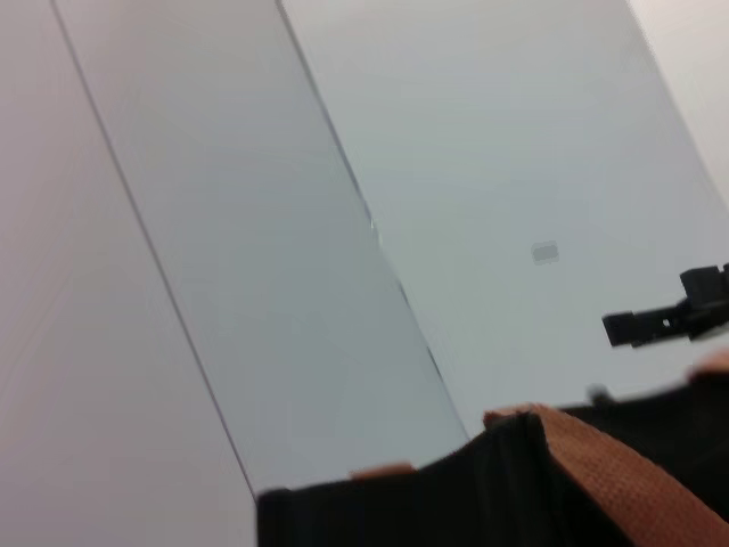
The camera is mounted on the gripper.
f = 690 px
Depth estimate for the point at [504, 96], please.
Approximately 85.5 centimeters.
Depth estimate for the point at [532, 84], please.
Approximately 84.2 centimeters.
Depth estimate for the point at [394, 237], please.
Approximately 92.6 centimeters.
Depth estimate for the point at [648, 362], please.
Approximately 82.9 centimeters.
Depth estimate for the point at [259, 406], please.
Approximately 65.0 centimeters.
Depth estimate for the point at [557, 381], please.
Approximately 87.0 centimeters.
